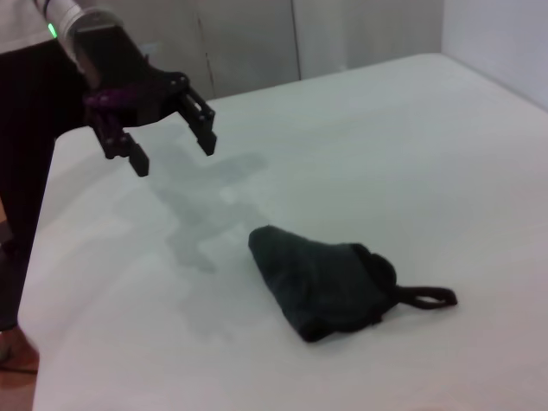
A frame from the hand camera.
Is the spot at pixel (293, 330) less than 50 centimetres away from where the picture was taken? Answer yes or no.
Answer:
Yes
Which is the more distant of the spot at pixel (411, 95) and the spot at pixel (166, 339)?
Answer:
The spot at pixel (411, 95)
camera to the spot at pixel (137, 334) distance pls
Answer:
About 40 centimetres
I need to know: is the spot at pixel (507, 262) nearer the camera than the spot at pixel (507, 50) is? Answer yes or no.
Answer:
Yes
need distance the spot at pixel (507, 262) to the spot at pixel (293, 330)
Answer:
About 18 centimetres
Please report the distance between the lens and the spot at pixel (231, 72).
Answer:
About 177 centimetres
